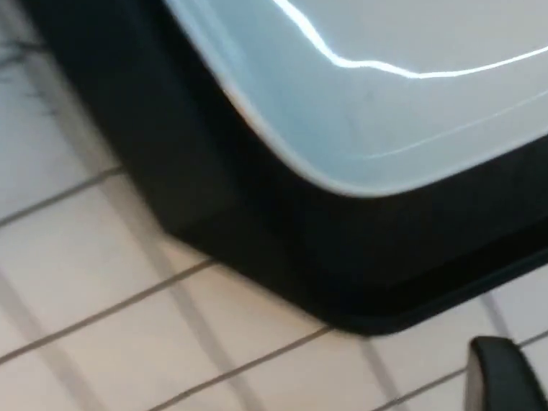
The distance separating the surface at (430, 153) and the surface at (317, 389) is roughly 9.6cm.
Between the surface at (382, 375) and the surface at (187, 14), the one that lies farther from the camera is the surface at (382, 375).
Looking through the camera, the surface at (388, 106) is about 20.3cm away.
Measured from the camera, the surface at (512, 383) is 9.7cm away.
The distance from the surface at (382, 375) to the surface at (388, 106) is 9.9cm.
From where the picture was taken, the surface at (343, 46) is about 19.7cm away.
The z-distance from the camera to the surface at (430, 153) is 20.7cm.
